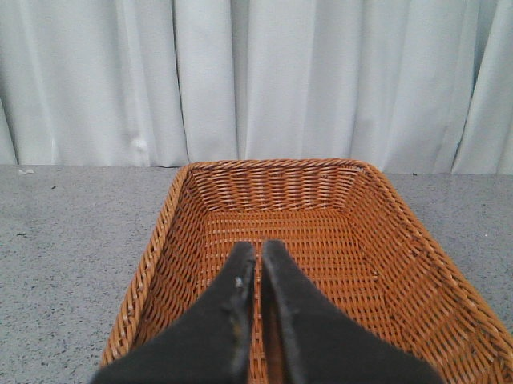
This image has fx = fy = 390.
the brown basket at <201, 200> ahead of fingertips along the gripper's axis - 0.343 metres
TCP lateral offset to the brown basket at <201, 200> - 0.062 metres left
